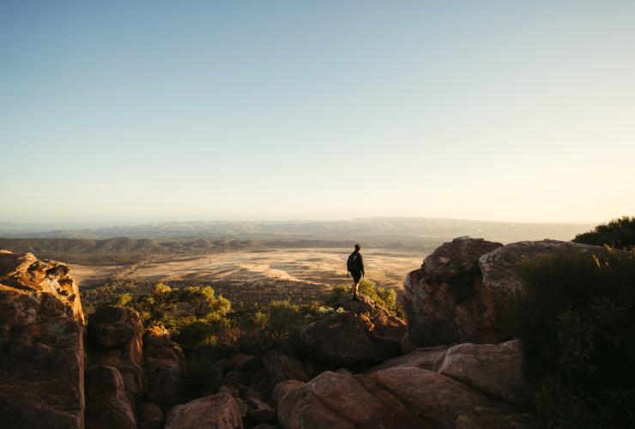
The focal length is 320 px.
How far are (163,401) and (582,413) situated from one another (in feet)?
27.1

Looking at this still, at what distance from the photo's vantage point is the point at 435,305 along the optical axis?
39.9 ft

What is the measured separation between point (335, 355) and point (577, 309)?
24.3 feet

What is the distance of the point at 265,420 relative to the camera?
7.15 meters

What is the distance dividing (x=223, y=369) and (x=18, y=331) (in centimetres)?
609

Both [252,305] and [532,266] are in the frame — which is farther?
[252,305]

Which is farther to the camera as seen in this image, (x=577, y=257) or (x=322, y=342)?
(x=322, y=342)

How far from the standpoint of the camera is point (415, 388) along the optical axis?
21.7 ft

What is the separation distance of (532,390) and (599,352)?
125 cm

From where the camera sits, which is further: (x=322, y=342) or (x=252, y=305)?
(x=252, y=305)

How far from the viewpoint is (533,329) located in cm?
504

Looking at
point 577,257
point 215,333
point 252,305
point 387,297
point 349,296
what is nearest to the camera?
point 577,257

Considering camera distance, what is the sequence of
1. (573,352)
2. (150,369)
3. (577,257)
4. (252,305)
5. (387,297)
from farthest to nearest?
(252,305) > (387,297) > (150,369) > (577,257) > (573,352)

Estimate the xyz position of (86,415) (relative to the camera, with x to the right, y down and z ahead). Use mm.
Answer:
(-4191, 3646, 5762)

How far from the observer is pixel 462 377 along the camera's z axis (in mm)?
6566

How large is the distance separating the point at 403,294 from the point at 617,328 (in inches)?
390

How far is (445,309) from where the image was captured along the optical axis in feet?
38.8

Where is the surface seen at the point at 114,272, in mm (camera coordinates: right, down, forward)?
(-44758, 12775, 70125)

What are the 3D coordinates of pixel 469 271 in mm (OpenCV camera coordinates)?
(5629, 2109, 11750)

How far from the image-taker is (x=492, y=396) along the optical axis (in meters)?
6.01

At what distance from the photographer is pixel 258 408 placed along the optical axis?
7.30m

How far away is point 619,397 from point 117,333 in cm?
1023

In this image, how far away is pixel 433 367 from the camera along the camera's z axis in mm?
7734
